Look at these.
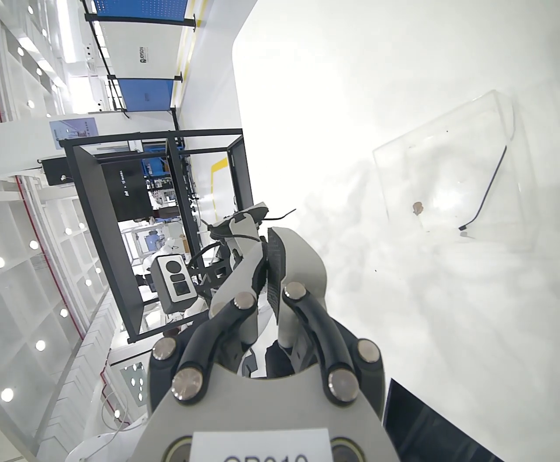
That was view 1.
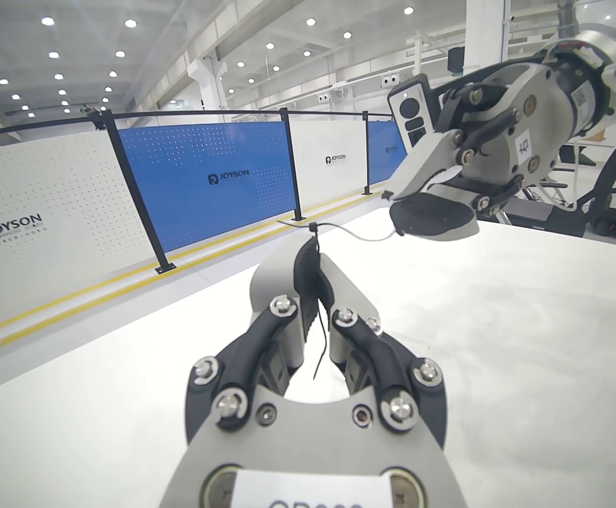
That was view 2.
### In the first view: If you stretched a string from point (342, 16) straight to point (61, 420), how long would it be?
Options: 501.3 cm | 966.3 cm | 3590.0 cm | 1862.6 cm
501.3 cm

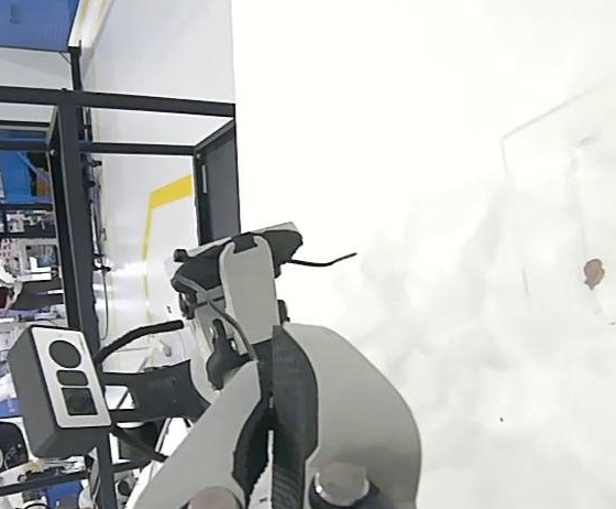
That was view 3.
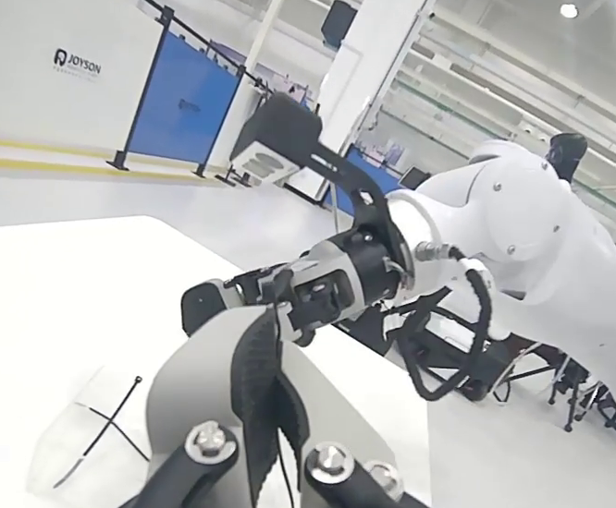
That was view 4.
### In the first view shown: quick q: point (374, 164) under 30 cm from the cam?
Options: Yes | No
Yes

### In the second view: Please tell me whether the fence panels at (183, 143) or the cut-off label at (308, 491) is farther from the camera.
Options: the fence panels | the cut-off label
the fence panels

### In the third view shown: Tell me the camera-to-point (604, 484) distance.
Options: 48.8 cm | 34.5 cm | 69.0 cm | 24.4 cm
24.4 cm

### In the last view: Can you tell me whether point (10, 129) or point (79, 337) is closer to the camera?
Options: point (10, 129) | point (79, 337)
point (79, 337)

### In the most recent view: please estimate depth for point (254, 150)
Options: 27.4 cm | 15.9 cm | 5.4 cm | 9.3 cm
27.4 cm

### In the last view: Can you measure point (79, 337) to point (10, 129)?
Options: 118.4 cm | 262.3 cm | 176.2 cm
262.3 cm

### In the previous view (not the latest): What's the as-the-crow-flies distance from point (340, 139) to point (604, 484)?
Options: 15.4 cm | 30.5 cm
30.5 cm

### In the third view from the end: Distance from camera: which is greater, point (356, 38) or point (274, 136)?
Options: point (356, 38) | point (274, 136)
point (356, 38)

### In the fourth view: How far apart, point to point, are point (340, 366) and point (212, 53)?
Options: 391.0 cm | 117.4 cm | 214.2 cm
391.0 cm

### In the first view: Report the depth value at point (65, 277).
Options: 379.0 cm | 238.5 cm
379.0 cm

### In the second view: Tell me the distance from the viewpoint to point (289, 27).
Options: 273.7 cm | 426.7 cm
426.7 cm

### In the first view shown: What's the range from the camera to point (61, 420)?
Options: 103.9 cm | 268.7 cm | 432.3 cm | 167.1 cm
268.7 cm

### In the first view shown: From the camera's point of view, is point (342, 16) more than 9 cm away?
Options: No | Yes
Yes

